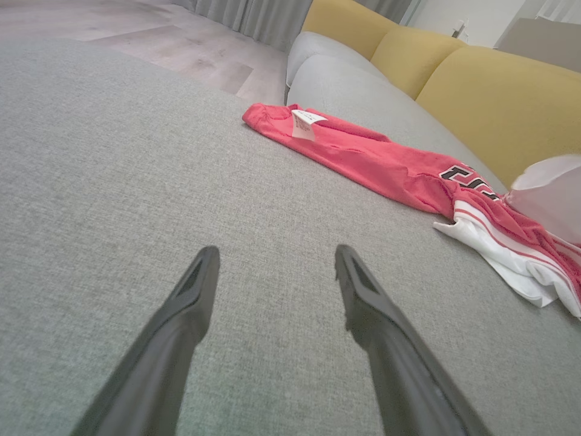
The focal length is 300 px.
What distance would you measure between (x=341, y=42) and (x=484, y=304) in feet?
9.19

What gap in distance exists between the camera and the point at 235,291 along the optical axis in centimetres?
15.4

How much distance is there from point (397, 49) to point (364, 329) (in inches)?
94.62

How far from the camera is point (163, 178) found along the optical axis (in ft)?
0.63

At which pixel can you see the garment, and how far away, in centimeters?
(372, 161), 29.8 centimeters

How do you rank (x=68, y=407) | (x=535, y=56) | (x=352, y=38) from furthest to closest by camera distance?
(x=352, y=38), (x=535, y=56), (x=68, y=407)

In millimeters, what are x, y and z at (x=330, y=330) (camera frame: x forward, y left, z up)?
(160, -21, -61)

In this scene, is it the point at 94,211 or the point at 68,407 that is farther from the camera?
the point at 94,211

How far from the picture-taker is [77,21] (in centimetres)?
152.4

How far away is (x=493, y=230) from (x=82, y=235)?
333mm

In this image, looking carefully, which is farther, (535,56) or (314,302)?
(535,56)

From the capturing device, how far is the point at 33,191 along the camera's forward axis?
0.15 m

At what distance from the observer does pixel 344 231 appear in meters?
0.23

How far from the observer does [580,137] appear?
2.365ft

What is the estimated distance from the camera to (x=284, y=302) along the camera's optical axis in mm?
161

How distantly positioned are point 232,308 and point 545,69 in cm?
124.1

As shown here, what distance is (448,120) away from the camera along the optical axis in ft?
4.08

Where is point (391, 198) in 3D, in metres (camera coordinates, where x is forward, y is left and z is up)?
(0.297, -0.098, 0.019)
